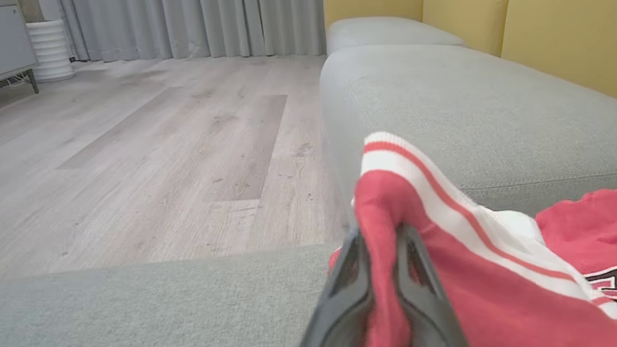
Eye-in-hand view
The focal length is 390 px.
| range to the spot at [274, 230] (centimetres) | 101 |
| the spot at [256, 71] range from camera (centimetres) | 291 |
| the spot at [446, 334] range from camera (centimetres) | 6 |
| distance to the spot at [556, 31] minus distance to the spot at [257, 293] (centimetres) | 77 |
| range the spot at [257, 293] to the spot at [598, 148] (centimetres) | 50 |
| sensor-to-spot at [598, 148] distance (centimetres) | 49 |
